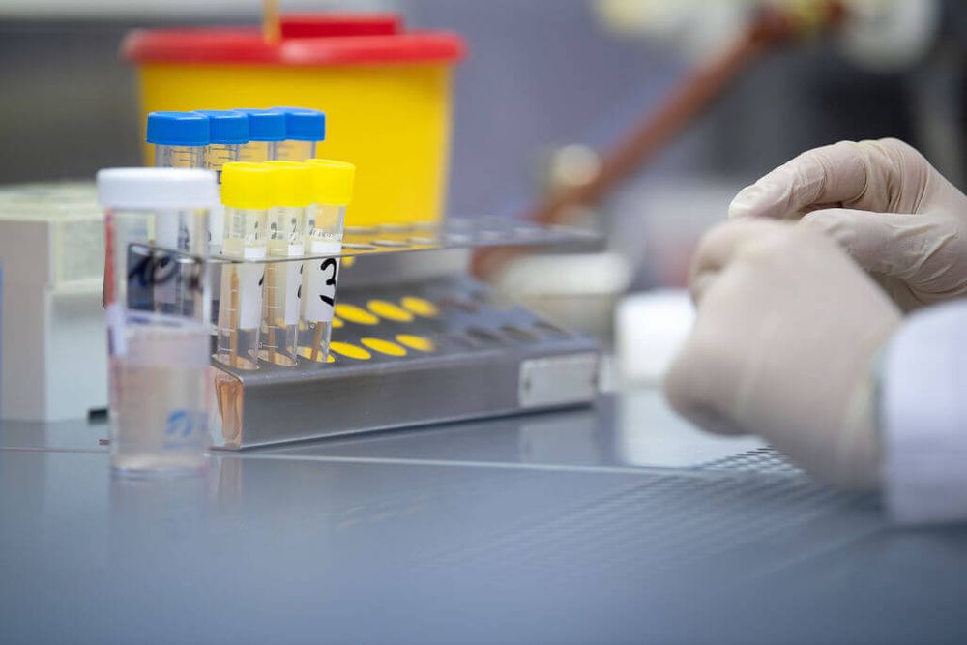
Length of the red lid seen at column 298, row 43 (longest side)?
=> Looks like 0.183 m.
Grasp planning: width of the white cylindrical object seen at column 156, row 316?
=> I'd say 0.039 m.
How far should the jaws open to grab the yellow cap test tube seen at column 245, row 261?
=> About 0.019 m, judging by the image.
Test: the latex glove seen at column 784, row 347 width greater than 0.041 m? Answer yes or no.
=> Yes.
